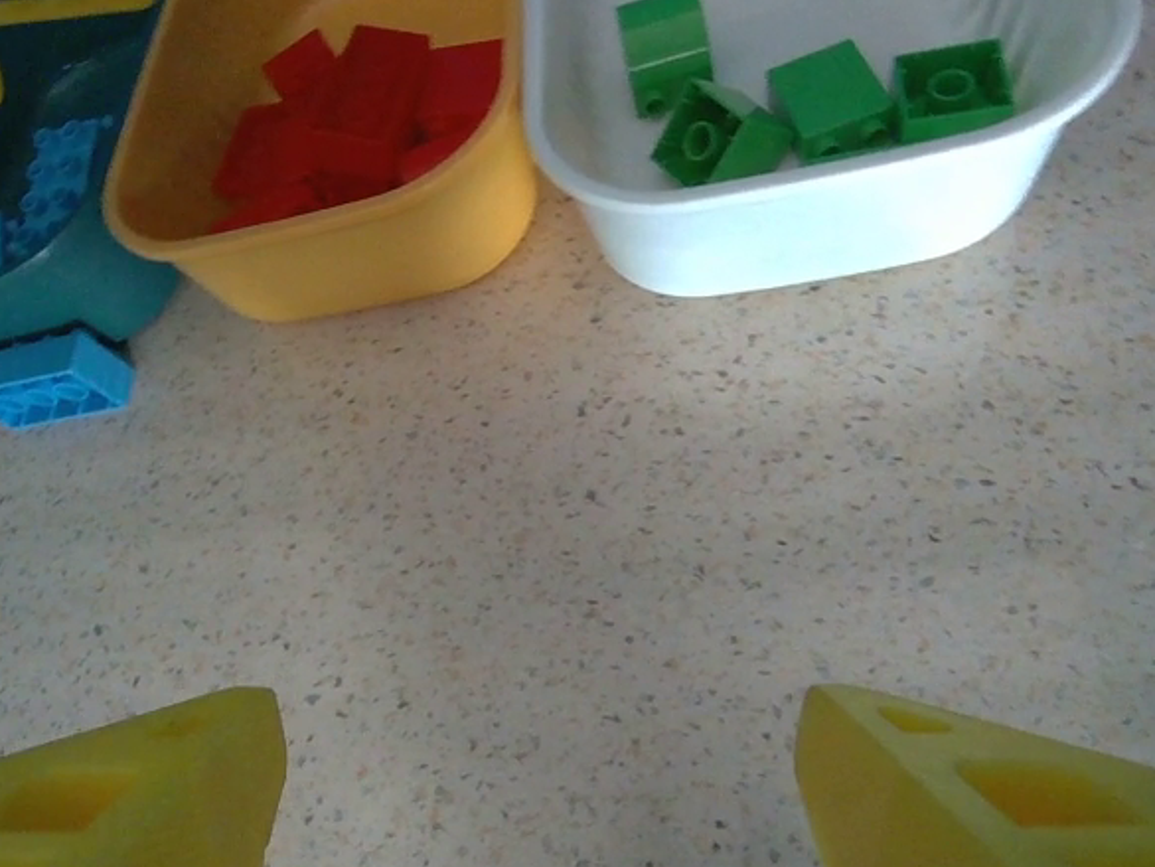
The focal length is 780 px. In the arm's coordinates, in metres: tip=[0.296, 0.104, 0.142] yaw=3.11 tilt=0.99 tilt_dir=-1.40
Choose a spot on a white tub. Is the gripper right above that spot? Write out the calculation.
White tub: pixel (903, 204)
Going straight down, the gripper lands at: (678, 799)
Offset right in the image: about 0.082 m
Offset up in the image: about 0.142 m
Image right, in the arm's axes = (cos(yaw), sin(yaw)) = (cos(3.11), sin(3.11)) = (-1.000, 0.032)
Image up, in the arm's axes = (-sin(yaw), cos(yaw)) = (-0.032, -1.000)
Move = offset right * image right + offset up * image up = 0.082 * (-1.000, 0.032) + 0.142 * (-0.032, -1.000) = (-0.087, -0.139) m
New position = tip + move = (0.296, 0.104) + (-0.087, -0.139) = (0.209, -0.035) m
Length of the move = sqrt((-0.087)^2 + (-0.139)^2) = 0.164 m
Lined up (within 0.02 m)? 0.164 >= 0.02, so no
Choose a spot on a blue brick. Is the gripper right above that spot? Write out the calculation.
Blue brick: pixel (56, 380)
Going straight down, the gripper lands at: (678, 799)
Offset right in the image: about -0.234 m
Offset up in the image: about 0.159 m
Image right, in the arm's axes = (cos(yaw), sin(yaw)) = (cos(3.11), sin(3.11)) = (-1.000, 0.032)
Image up, in the arm's axes = (-sin(yaw), cos(yaw)) = (-0.032, -1.000)
Move = offset right * image right + offset up * image up = -0.234 * (-1.000, 0.032) + 0.159 * (-0.032, -1.000) = (0.229, -0.166) m
New position = tip + move = (0.296, 0.104) + (0.229, -0.166) = (0.525, -0.062) m
Length of the move = sqrt(0.229^2 + (-0.166)^2) = 0.283 m
Lined up (within 0.02 m)? 0.283 >= 0.02, so no
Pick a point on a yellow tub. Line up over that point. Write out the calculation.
Yellow tub: pixel (415, 241)
Going straight down, the gripper lands at: (678, 799)
Offset right in the image: about -0.066 m
Offset up in the image: about 0.172 m
Image right, in the arm's axes = (cos(yaw), sin(yaw)) = (cos(3.11), sin(3.11)) = (-1.000, 0.032)
Image up, in the arm's axes = (-sin(yaw), cos(yaw)) = (-0.032, -1.000)
Move = offset right * image right + offset up * image up = -0.066 * (-1.000, 0.032) + 0.172 * (-0.032, -1.000) = (0.060, -0.174) m
New position = tip + move = (0.296, 0.104) + (0.060, -0.174) = (0.356, -0.070) m
Length of the move = sqrt(0.060^2 + (-0.174)^2) = 0.184 m
Lined up already (within 0.02 m)? 0.184 >= 0.02, so no
